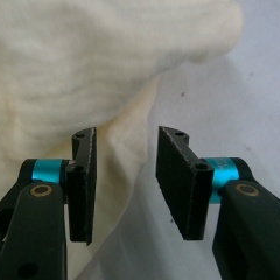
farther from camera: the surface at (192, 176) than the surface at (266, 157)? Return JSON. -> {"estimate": false}
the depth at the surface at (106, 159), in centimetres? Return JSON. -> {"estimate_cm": 10.5}
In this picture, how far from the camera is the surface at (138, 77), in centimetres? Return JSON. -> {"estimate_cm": 12.9}
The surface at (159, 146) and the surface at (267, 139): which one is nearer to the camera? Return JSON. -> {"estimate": "surface at (159, 146)"}
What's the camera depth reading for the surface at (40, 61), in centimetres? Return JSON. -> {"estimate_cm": 13.2}
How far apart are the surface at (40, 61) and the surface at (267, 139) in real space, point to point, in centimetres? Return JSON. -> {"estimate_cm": 12.1}
